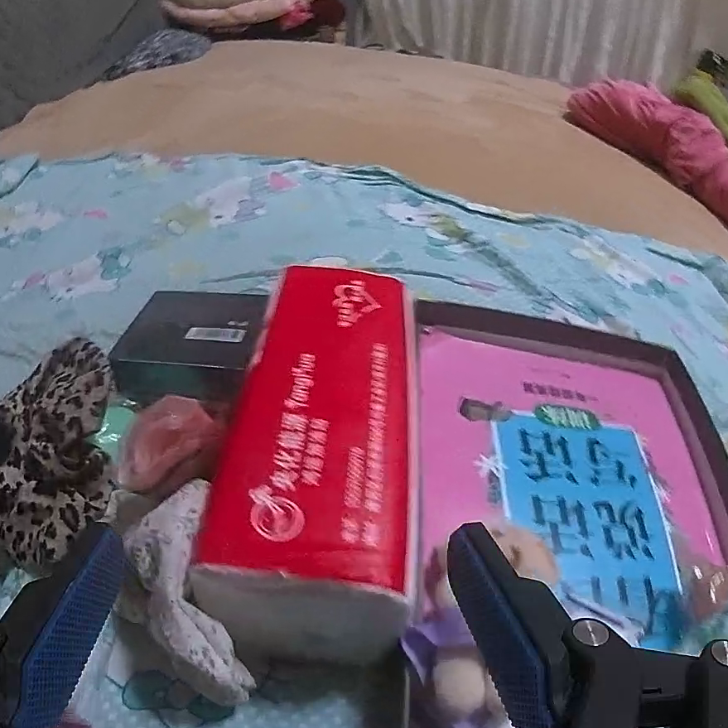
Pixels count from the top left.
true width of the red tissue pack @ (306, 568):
70 mm
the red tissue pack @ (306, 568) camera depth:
150 mm
